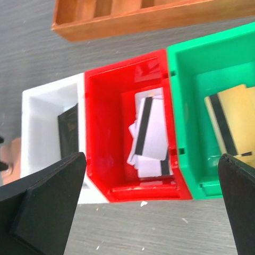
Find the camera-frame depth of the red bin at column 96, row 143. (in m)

approx. 0.306 m

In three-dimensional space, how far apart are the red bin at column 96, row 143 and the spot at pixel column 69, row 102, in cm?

approx. 13.0 cm

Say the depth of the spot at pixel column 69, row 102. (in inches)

approx. 15.9 in

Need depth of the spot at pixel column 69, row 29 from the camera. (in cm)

approx. 40.7 cm

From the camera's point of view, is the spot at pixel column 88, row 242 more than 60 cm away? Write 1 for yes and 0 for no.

0

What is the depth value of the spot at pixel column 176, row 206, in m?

approx. 0.309 m

